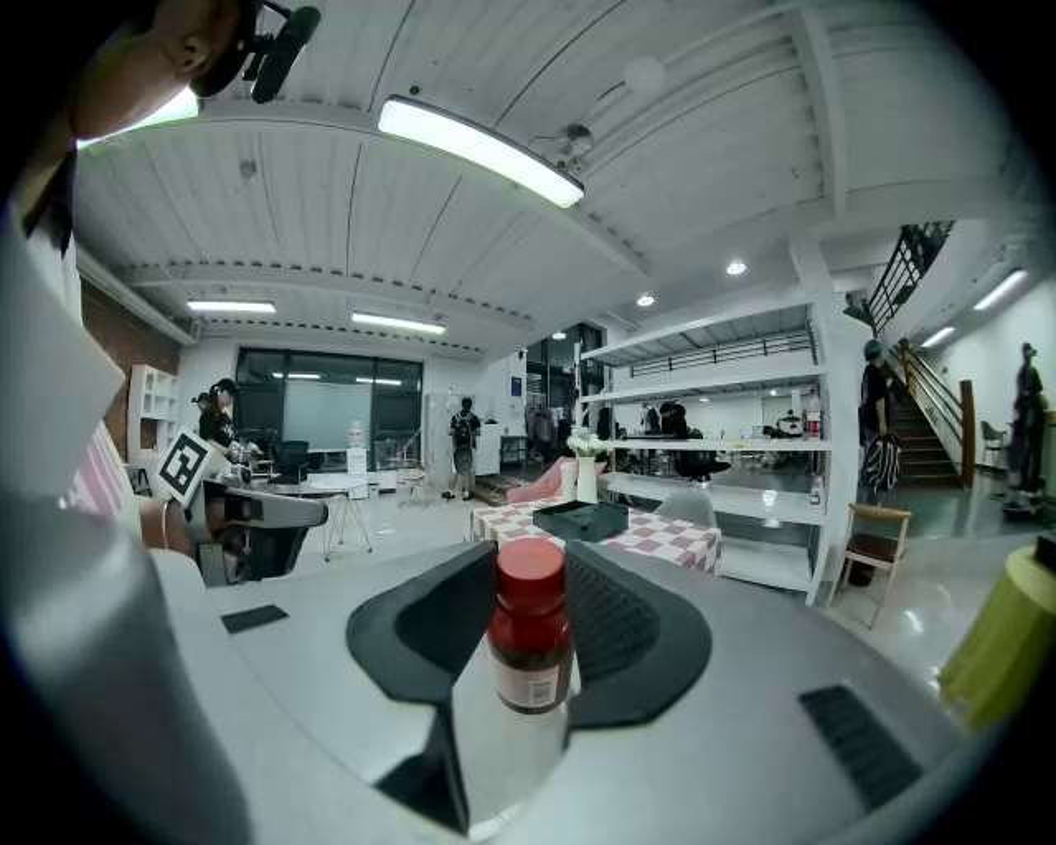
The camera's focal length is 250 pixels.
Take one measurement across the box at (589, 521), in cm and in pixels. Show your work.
Physical size ≈ 33.9 cm
Opposite edges: (533, 521), (627, 521)
Apparent size = 627 - 533 = 94 px
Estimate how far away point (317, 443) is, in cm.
370.2
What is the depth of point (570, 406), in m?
7.151
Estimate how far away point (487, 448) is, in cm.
485.6
